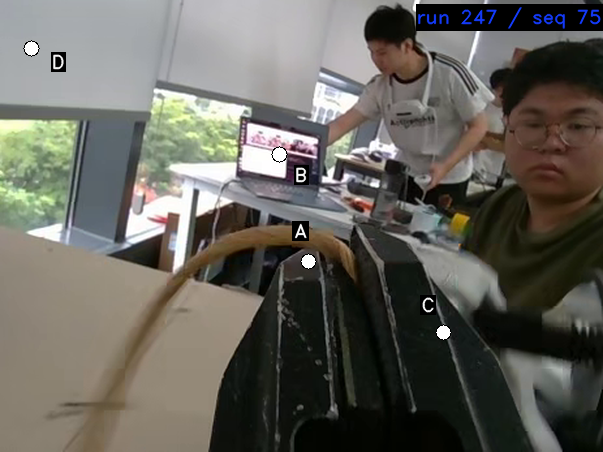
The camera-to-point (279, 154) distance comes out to 66.4 inches.
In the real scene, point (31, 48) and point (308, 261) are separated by 44.4 inches, point to point.
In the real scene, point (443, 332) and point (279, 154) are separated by 64.7 inches, point to point.
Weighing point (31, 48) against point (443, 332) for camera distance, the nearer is point (443, 332).
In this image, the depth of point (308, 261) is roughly 3.2 inches.
